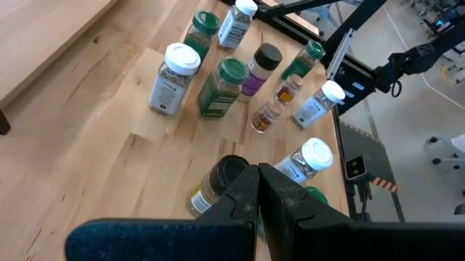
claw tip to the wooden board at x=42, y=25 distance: 35.9 cm.
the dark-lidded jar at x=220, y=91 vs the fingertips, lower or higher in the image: Higher.
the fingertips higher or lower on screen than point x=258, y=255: Higher.
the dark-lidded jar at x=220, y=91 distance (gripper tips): 24.7 cm.
